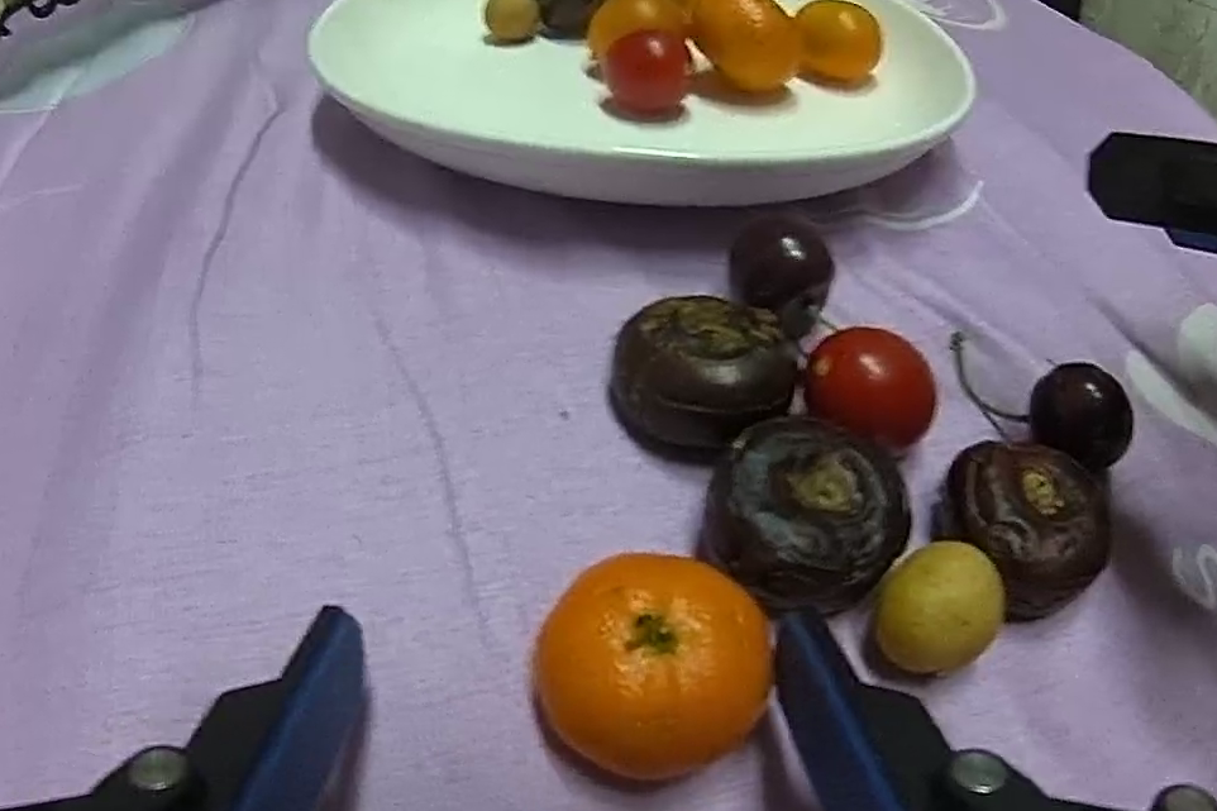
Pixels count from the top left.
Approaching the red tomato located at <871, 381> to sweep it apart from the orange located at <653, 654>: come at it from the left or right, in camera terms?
Left.
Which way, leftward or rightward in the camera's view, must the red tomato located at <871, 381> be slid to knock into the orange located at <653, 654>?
Leftward.
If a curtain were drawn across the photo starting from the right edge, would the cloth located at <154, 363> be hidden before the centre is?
No.
